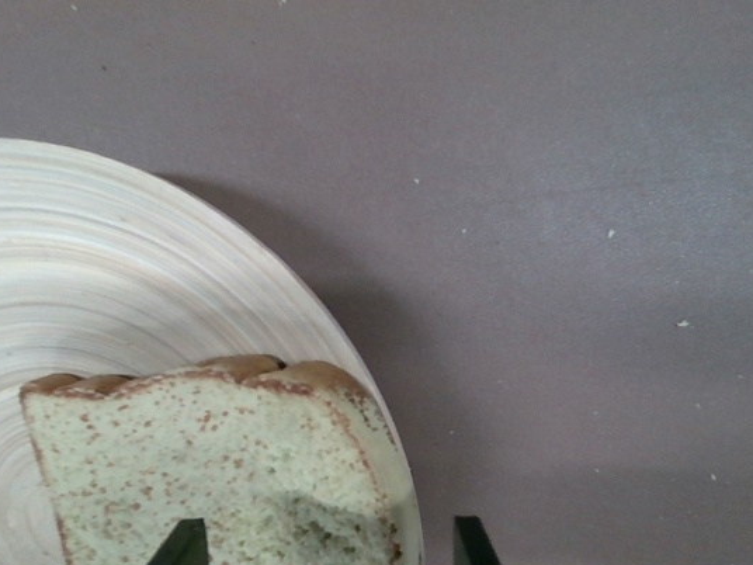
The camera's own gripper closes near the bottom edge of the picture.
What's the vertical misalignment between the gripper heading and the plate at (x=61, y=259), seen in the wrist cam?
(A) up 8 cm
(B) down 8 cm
A
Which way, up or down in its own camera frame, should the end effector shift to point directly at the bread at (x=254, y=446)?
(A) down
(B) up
B
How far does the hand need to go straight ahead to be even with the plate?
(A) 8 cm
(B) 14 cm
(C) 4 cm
C
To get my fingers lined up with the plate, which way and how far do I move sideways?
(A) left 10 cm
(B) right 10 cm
A
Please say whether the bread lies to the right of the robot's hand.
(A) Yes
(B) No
B
